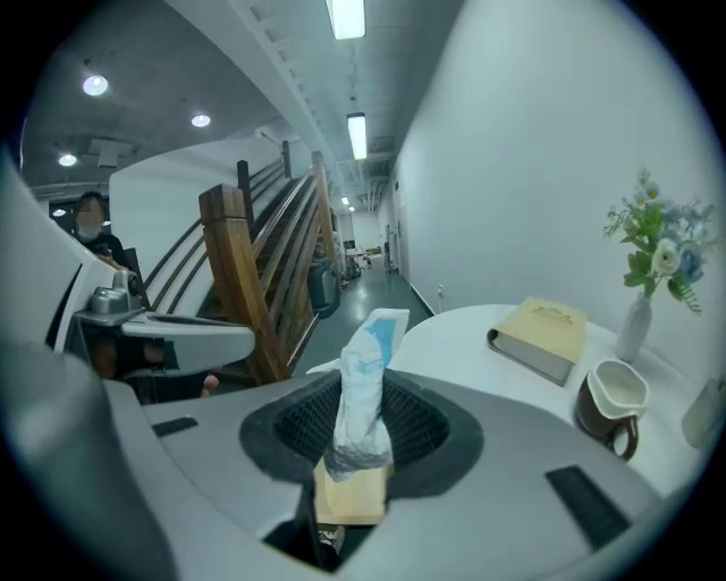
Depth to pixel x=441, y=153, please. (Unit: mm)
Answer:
Close to 987 mm.
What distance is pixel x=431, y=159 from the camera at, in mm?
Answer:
Around 1173 mm.
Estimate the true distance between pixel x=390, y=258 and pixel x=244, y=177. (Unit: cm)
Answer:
Close to 324.1 cm.
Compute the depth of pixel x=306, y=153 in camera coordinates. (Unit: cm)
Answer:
Depth: 358.9 cm.
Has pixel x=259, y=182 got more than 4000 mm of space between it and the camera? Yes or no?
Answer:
No
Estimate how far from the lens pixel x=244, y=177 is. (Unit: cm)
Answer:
Somewhere near 226.2 cm.
